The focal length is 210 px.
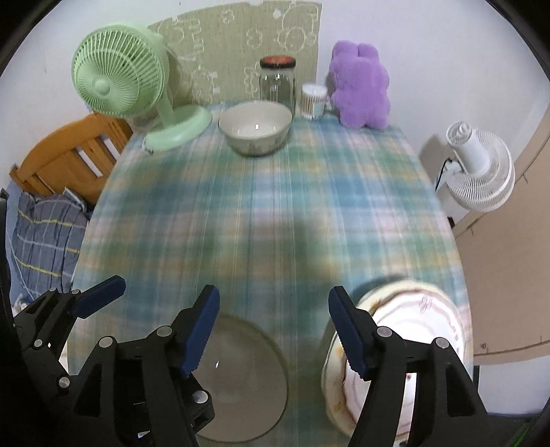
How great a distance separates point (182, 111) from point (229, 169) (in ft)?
0.837

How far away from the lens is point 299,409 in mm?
189

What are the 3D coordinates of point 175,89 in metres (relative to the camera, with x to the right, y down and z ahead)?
(-0.258, -0.382, 0.415)

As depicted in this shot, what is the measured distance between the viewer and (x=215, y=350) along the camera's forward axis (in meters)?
0.226

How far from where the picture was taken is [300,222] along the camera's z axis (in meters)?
0.302

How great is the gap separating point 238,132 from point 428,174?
0.785 metres

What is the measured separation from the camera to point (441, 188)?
52.3cm

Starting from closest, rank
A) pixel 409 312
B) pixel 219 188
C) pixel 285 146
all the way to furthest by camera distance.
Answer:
1. pixel 409 312
2. pixel 219 188
3. pixel 285 146

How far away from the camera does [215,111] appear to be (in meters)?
0.452

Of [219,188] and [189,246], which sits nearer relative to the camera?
[189,246]

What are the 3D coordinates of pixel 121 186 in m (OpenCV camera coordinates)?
(-0.321, -0.103, 0.354)

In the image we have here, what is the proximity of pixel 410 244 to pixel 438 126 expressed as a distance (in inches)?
21.69

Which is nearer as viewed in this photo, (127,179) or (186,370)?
(186,370)

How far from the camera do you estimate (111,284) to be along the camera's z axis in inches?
5.20

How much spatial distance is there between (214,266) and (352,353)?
230 mm

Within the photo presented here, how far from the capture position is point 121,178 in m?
0.364

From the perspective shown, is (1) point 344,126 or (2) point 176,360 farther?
(1) point 344,126

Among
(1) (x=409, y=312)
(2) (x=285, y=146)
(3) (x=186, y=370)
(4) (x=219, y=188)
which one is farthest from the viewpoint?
(2) (x=285, y=146)

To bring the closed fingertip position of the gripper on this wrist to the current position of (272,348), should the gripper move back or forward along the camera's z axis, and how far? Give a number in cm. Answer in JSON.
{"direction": "forward", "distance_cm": 9.7}

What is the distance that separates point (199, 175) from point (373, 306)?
33.6 centimetres

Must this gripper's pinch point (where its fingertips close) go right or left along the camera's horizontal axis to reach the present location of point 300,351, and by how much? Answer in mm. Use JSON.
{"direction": "right", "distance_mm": 31}

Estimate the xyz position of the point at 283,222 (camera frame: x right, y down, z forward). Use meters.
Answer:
(0.013, -0.019, 0.303)

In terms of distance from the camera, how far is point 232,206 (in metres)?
0.318

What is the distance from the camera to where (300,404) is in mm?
192

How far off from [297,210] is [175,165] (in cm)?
25.6

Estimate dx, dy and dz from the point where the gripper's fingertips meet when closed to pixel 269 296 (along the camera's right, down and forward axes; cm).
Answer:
(-0.7, 3.9, 12.7)

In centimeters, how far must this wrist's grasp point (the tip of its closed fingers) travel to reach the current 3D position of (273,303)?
13.1
